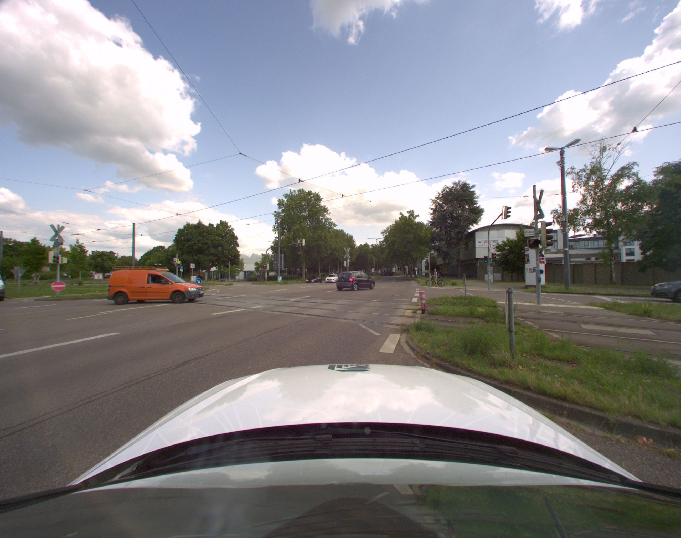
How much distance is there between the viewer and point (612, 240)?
75.6 ft

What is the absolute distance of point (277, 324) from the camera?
286 inches

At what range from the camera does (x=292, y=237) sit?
45.2 metres

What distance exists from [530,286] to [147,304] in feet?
93.6

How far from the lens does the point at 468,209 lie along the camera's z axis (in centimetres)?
4371

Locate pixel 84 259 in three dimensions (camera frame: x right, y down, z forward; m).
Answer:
(-37.20, -1.13, 36.35)

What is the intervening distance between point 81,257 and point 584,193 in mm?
62388

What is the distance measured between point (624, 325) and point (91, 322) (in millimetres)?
15683

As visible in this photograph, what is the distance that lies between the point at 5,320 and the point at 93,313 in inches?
85.5

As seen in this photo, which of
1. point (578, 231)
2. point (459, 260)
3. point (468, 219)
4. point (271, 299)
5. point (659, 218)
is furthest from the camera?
point (459, 260)

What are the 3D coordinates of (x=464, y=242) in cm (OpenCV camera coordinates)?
(2459, -505, 5265)

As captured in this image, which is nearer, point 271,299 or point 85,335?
point 85,335

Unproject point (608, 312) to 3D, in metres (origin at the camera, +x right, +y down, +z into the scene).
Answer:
(9.16, 1.55, 8.85)

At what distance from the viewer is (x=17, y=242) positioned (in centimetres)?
6556

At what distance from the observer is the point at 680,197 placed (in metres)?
18.5

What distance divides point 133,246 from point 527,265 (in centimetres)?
6317

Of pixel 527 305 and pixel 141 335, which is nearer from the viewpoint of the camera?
pixel 141 335

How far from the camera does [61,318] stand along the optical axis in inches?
350

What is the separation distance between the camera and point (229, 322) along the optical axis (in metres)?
7.77

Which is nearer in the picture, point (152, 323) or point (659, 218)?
point (152, 323)

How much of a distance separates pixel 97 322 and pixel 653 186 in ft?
123

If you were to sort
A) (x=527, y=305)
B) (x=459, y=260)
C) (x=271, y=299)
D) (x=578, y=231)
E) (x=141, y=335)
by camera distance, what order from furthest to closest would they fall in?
1. (x=459, y=260)
2. (x=578, y=231)
3. (x=271, y=299)
4. (x=527, y=305)
5. (x=141, y=335)

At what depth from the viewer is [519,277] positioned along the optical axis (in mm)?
34191
